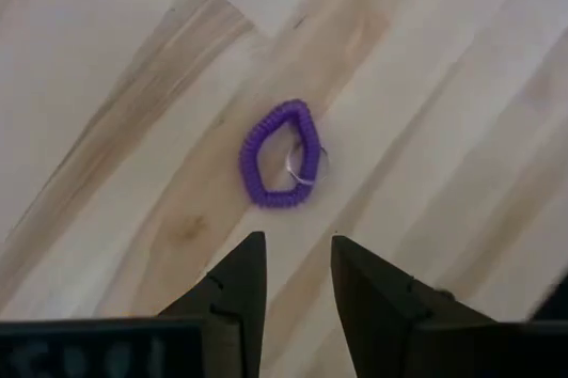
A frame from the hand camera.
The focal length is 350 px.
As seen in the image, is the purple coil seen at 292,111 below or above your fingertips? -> above
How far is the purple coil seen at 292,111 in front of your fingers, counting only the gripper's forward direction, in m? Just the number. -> 0.077
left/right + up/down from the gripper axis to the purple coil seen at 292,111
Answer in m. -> left: 0.001 / up: 0.033
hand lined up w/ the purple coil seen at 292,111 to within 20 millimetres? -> no
